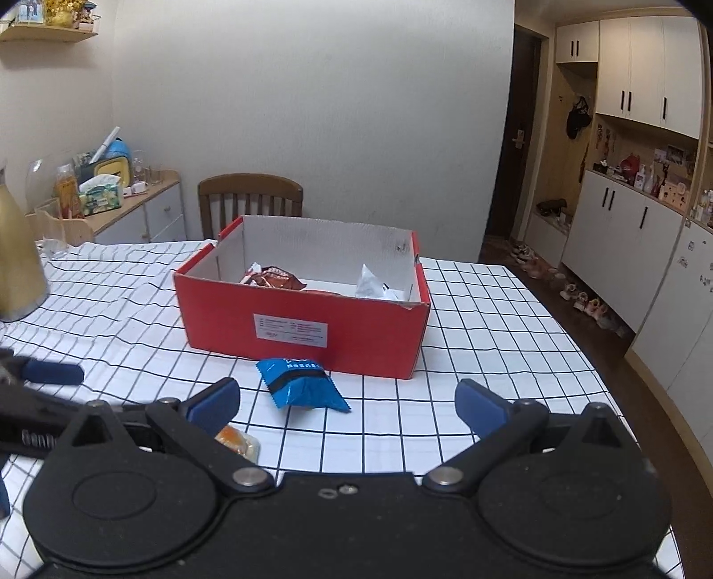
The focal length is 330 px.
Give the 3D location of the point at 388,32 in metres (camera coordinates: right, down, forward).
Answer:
(0.134, -0.951, 0.873)

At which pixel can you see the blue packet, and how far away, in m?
(303, 385), 0.294 m

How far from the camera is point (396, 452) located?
0.928 feet

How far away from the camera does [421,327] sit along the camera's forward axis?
0.320 metres

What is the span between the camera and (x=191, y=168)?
110.5 cm

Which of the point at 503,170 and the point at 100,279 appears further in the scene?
the point at 503,170

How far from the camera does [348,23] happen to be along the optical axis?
2.795ft

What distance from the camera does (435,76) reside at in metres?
0.965

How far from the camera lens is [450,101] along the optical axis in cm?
101.5

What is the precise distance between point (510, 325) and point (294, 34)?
1.142 m

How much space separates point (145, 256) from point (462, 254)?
3.917 ft

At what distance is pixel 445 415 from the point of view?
324 mm

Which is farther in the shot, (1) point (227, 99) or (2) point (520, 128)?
(2) point (520, 128)

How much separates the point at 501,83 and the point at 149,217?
1352 mm

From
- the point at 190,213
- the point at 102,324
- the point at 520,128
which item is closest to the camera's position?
the point at 102,324

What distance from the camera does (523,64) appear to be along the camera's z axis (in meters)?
2.040

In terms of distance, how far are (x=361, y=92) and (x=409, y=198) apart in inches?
17.61

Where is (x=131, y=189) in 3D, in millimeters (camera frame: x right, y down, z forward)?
(-749, -388, 908)

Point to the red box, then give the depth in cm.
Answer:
(303, 324), 33.2 cm

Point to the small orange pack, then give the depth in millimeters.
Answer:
(238, 440), 253 millimeters
